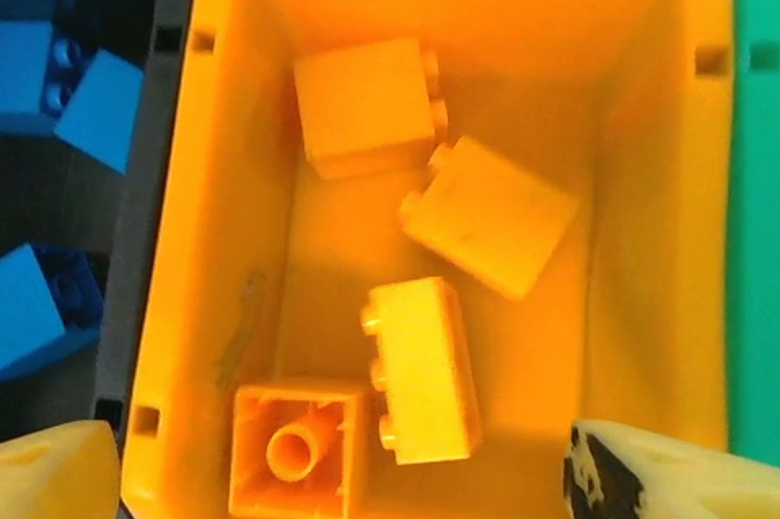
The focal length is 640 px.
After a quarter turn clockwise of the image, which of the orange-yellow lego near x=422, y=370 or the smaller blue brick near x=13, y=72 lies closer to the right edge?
The smaller blue brick.
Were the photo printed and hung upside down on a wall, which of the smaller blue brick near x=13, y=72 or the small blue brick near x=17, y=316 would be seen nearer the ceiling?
The small blue brick.
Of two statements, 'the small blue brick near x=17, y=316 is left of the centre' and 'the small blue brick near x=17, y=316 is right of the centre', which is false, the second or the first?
The second.
